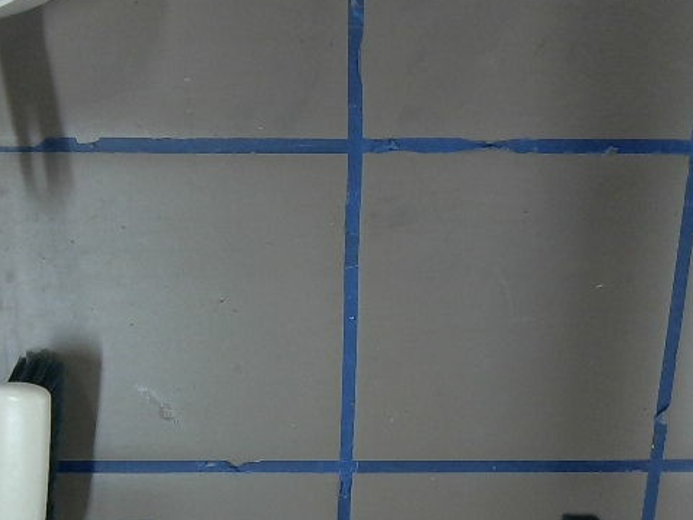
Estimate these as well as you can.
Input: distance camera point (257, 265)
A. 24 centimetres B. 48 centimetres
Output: B
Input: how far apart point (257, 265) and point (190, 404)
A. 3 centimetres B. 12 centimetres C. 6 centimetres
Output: B
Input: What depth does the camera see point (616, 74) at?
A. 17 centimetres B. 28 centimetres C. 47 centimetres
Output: C
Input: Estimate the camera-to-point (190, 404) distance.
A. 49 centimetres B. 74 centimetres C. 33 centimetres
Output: A
